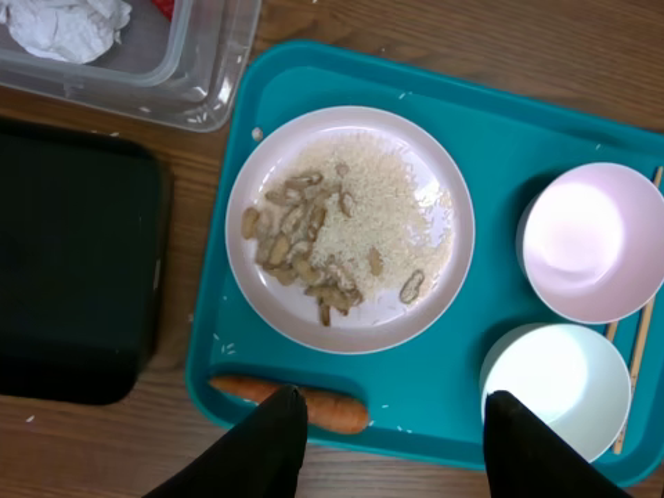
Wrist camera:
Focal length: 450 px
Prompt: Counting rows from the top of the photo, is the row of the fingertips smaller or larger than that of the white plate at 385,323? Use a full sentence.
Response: The row number is larger for the fingertips.

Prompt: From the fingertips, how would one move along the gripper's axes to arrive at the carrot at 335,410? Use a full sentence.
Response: The three-part move needed to put the fingertips on the carrot at 335,410 is 4.8 cm left, 19.2 cm down and 18.7 cm forward.

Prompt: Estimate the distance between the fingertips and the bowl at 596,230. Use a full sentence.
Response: From the end effector fingertips to the bowl at 596,230 it is 32.7 cm.

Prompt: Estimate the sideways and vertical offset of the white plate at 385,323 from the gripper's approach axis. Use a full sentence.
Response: To line the gripper up with the white plate at 385,323 in its own frame, it should move 1.0 cm left and 14.0 cm down.

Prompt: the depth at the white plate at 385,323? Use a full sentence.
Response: The photo places the white plate at 385,323 at a depth of 36.3 cm.

